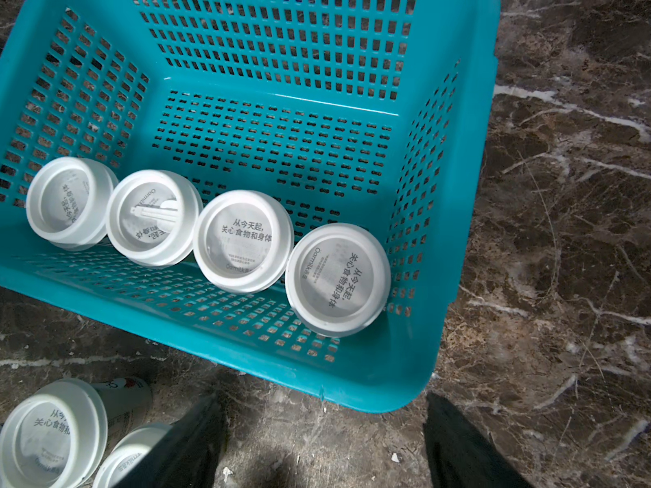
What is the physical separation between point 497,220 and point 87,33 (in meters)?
0.398

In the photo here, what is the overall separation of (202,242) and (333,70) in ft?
0.606

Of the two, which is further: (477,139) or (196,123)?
(196,123)

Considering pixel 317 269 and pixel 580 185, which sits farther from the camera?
pixel 580 185

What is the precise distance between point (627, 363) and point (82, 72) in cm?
51.8

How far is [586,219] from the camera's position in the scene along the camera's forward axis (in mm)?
246

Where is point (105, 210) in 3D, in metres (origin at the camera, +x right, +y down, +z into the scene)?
(-0.176, -0.025, 0.215)

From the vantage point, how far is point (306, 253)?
7.26 inches

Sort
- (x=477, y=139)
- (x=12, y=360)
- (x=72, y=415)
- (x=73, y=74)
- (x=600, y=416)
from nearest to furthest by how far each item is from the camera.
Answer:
(x=477, y=139) < (x=72, y=415) < (x=600, y=416) < (x=73, y=74) < (x=12, y=360)

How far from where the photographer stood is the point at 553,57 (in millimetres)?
276

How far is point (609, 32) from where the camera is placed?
0.274 meters

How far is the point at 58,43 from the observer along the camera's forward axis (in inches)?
8.87

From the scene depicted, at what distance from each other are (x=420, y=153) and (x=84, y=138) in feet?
1.008

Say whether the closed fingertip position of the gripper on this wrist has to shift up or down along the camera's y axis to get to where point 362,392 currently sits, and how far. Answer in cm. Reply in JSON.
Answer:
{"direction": "down", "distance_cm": 2.0}

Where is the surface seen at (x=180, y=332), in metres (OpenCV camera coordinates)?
(-0.085, 0.049, 0.157)

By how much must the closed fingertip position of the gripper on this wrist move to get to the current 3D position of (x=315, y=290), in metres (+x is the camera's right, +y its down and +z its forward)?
(-0.005, -0.024, 0.087)

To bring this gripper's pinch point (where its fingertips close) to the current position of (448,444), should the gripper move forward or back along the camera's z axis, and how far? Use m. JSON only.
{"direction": "back", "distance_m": 0.018}

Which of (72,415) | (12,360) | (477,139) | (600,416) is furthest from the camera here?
(12,360)

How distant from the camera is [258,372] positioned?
0.150 m

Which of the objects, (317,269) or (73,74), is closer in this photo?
(317,269)

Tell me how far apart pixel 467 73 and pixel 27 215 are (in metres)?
0.328

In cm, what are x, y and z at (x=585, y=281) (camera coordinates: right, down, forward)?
(22.1, 3.0, 23.8)

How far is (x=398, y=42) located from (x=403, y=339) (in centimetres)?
20.6

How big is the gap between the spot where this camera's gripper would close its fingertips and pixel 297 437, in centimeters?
18.1

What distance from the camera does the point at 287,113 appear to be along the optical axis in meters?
0.290

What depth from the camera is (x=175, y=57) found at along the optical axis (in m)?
0.280

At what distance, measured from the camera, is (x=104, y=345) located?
0.271 m
